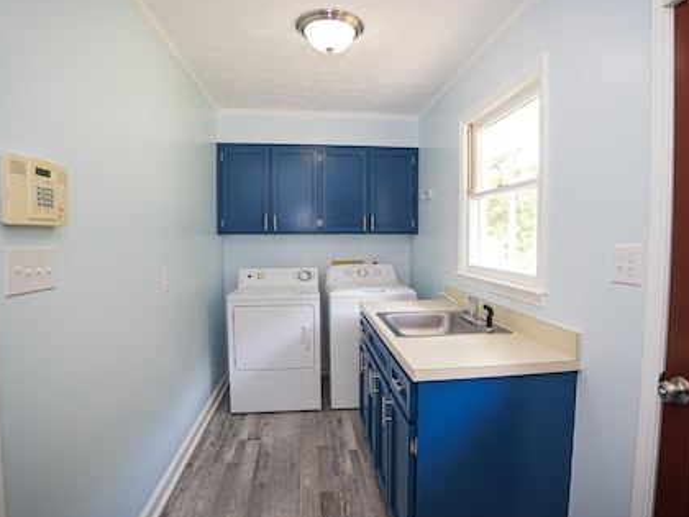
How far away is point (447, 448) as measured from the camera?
131cm

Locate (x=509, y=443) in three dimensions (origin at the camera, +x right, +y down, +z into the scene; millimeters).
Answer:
(620, 687, 1321)

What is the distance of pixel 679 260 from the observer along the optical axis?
0.92 meters

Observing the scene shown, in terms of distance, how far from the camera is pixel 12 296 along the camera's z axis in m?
1.05

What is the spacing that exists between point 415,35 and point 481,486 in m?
2.14

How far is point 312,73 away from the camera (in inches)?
98.4

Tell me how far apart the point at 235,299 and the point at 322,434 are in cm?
117

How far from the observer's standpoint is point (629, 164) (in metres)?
1.09

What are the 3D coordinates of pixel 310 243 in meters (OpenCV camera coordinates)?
(-0.29, -0.14, 3.58)

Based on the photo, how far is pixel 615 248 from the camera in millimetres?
1140

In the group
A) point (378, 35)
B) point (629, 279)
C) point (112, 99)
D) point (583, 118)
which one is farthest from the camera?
point (378, 35)

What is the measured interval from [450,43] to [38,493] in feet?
8.28

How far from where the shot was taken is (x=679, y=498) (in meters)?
0.91

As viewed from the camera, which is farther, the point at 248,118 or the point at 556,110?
the point at 248,118

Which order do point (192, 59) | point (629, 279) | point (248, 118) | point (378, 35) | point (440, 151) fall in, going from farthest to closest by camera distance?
point (248, 118) > point (440, 151) > point (192, 59) > point (378, 35) > point (629, 279)

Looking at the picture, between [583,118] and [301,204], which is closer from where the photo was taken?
[583,118]

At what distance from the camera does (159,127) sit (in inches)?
80.9

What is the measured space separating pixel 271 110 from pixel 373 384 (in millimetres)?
2456

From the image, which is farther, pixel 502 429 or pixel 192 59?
pixel 192 59

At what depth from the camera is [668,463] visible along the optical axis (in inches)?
37.4

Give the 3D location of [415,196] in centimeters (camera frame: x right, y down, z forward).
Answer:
(68, -57, 336)

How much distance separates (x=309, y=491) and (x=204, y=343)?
1.37 metres

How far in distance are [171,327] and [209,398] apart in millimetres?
1027
